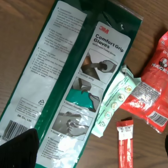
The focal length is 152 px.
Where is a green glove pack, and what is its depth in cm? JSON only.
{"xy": [67, 79], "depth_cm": 22.9}
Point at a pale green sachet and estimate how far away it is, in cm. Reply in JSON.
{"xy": [115, 102], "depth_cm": 25.5}
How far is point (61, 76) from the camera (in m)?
0.229
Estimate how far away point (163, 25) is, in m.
0.298
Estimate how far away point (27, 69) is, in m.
0.227
